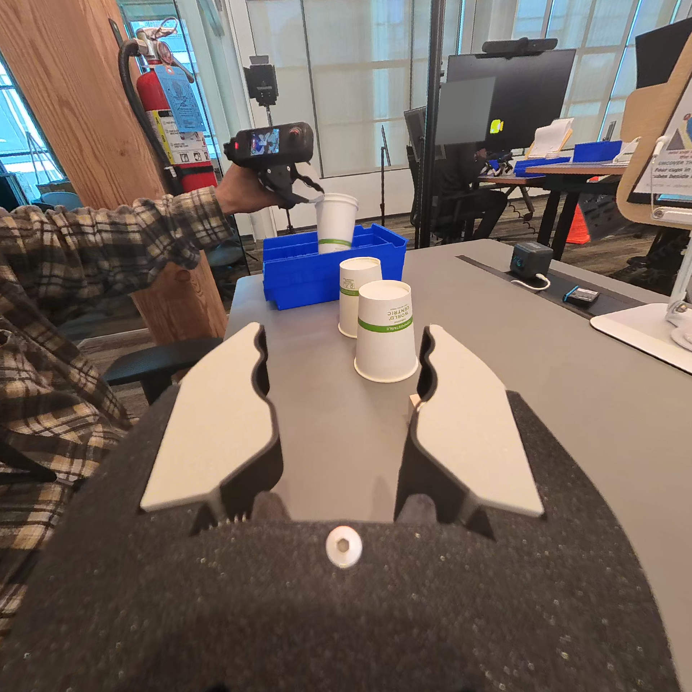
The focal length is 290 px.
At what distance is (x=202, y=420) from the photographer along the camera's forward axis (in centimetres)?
7.7

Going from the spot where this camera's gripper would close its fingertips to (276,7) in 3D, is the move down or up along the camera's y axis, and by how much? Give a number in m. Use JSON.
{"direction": "up", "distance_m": 4.332}

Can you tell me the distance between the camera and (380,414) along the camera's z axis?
0.331 meters

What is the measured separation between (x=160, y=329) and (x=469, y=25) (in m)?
6.103

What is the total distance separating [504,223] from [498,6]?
285.1cm

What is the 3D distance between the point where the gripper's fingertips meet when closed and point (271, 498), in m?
0.095

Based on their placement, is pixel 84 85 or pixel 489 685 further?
pixel 84 85

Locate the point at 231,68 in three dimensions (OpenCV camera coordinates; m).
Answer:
(-1.465, -3.562, 3.728)

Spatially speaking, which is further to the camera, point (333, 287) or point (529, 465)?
point (333, 287)

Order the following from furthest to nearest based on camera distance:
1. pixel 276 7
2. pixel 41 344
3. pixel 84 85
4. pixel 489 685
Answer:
1. pixel 276 7
2. pixel 84 85
3. pixel 41 344
4. pixel 489 685

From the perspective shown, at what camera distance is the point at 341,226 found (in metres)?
0.567

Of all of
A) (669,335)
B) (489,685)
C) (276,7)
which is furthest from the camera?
(276,7)

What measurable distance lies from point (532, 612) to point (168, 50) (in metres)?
0.959

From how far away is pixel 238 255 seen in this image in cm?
232.0

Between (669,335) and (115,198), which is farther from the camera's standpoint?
(115,198)

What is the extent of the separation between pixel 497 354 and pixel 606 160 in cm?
232.7

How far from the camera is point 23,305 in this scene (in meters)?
0.347

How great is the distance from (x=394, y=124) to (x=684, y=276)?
5.456 m

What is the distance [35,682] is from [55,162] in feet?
18.805

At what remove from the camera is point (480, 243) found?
2.801ft

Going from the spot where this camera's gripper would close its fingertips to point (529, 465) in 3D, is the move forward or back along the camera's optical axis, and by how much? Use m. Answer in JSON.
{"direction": "back", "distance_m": 0.076}

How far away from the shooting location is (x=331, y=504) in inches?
9.82

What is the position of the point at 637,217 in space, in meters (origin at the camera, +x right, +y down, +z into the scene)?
(0.393, -0.173, 0.392)

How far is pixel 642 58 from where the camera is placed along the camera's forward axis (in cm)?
140.1

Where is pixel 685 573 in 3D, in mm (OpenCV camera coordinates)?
(223, 149, 191)

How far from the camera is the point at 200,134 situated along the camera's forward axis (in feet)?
2.217

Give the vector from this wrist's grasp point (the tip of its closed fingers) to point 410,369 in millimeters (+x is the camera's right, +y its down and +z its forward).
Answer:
(85, 41, 240)
